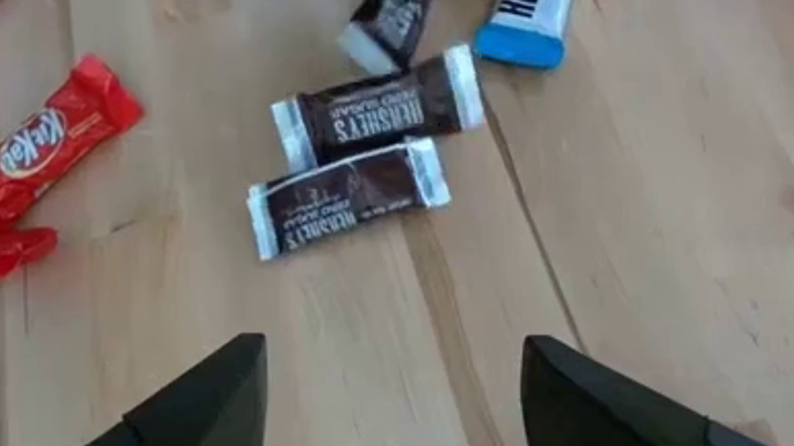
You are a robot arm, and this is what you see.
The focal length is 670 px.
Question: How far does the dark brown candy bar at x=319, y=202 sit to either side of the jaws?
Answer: 2.1 centimetres left.

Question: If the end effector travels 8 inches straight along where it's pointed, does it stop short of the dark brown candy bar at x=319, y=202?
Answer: No.

